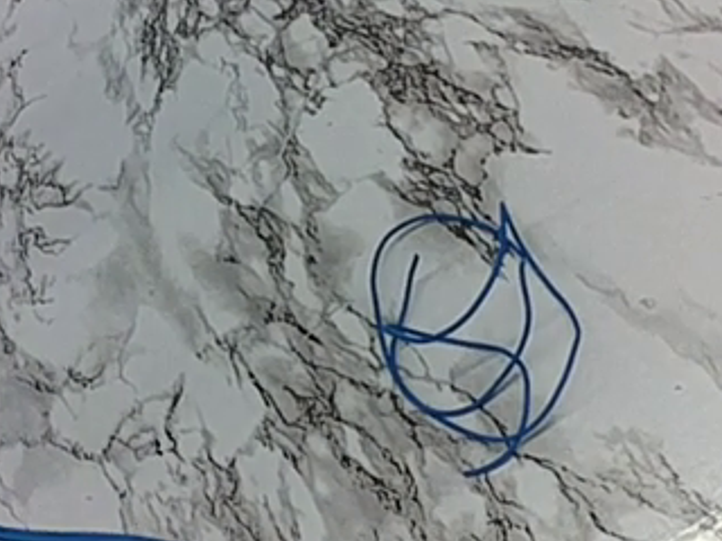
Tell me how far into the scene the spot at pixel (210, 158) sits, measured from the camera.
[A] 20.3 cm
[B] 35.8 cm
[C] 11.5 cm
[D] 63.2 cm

B

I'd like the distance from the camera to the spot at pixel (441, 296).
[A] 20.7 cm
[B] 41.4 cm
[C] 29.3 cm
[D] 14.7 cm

C

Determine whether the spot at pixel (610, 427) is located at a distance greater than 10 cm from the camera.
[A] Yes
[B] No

A

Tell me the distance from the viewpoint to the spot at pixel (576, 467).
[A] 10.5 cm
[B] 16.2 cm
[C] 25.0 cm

C

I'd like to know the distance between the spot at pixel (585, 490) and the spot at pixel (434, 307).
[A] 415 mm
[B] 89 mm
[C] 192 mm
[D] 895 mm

B

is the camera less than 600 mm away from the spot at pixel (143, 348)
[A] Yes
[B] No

A

